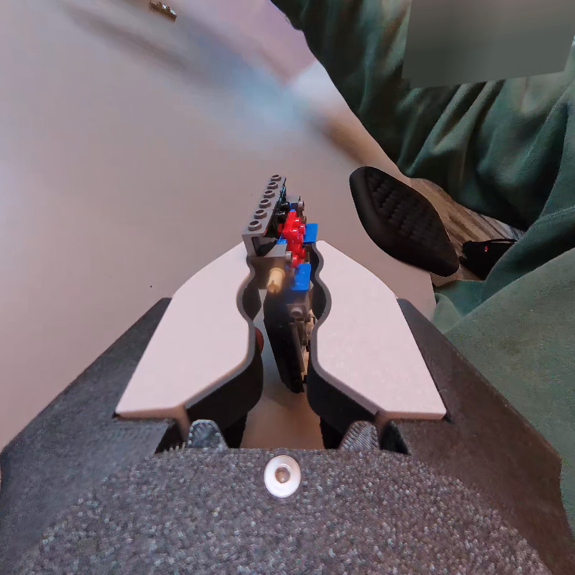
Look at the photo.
Give the depth of point (49, 360) relative to the camera. [meters] No need to be exact. Answer: roughly 0.13 m
Estimate depth: the black armrest at (401, 219). [meters] No need to be exact. Answer: roughly 0.34 m
What distance separates the black armrest at (401, 219) from point (236, 16), in meters? No need to be exact. Answer: roughly 0.34 m
i need the depth for the pale grey table at (44, 141)
[meters] No need to be exact. Answer: roughly 0.16 m
Is point (482, 421) or point (207, 27) the nearer one? Answer: point (482, 421)
